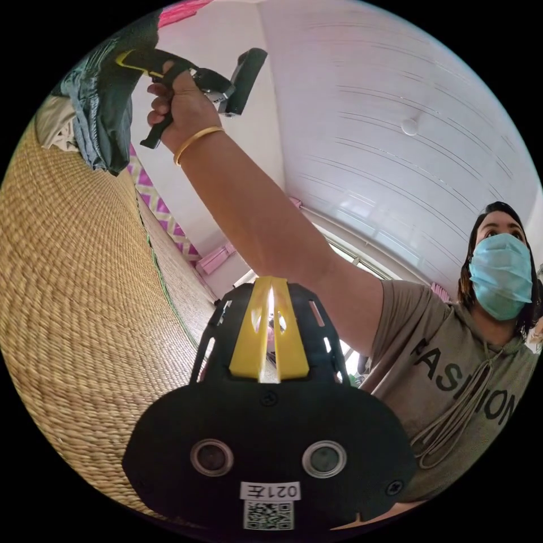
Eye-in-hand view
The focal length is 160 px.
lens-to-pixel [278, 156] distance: 2.92 m.
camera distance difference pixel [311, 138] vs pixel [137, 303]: 1.94 m.
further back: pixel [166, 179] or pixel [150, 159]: Pixel [166, 179].
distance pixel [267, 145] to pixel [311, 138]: 0.97 m.
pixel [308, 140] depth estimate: 2.33 m.
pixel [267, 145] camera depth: 2.68 m.
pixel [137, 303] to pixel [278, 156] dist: 3.80 m.
